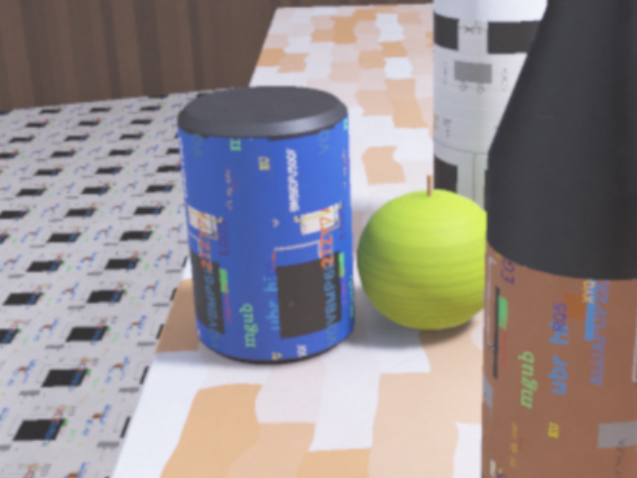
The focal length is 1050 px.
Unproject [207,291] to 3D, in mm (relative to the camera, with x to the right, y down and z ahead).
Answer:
(-48, 23, 460)

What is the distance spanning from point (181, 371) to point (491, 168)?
0.755ft

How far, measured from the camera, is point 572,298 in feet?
0.858

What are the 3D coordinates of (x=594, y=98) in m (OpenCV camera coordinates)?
(0.066, -0.034, 0.249)

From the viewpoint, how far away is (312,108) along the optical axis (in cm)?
44.4

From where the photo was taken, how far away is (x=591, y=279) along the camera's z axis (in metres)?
0.258

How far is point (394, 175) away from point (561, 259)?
0.449 metres

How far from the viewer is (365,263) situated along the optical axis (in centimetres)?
47.3

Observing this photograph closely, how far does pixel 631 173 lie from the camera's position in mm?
248

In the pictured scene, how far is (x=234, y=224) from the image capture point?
0.438 metres

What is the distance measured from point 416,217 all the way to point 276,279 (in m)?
0.069

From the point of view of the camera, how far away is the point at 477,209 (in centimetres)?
47.4

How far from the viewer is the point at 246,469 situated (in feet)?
1.281
